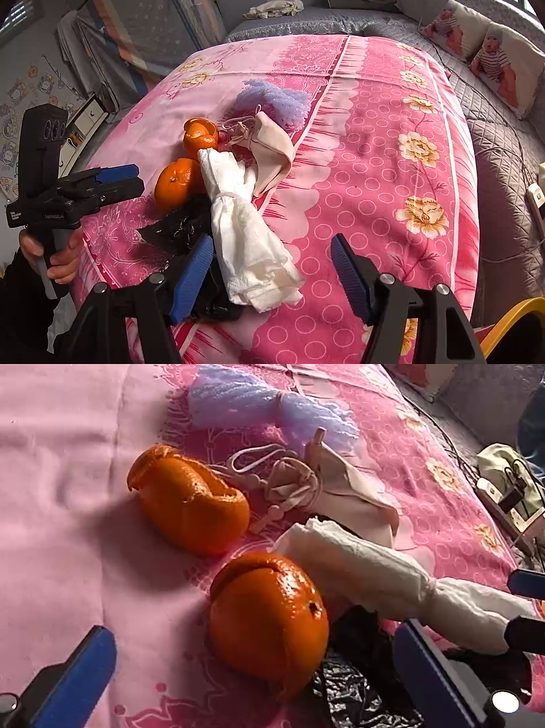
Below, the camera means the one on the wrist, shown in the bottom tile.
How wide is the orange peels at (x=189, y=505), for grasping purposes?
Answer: roughly 6.7 centimeters
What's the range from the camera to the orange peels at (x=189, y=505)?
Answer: Around 16.9 centimeters.
